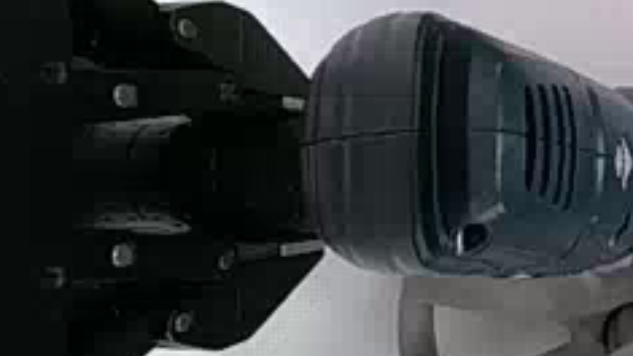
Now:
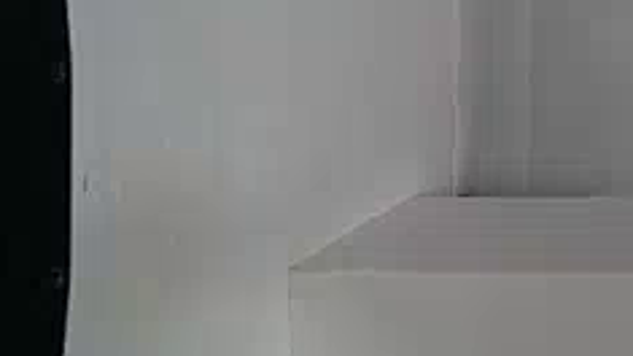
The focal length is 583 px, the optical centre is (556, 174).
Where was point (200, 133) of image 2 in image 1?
out of view
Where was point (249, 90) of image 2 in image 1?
out of view
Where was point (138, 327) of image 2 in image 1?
out of view
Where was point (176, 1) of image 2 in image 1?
out of view
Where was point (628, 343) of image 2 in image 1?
[540, 12]
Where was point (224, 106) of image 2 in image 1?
out of view
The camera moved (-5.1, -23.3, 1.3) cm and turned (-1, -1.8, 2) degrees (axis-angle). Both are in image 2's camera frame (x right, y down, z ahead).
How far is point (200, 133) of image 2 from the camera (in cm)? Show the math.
Same point in image 1: out of view, so can't triangulate
Estimated depth ≈ 30.4 cm
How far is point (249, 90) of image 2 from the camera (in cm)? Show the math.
Same point in image 1: out of view, so can't triangulate
Estimated depth ≈ 34.9 cm
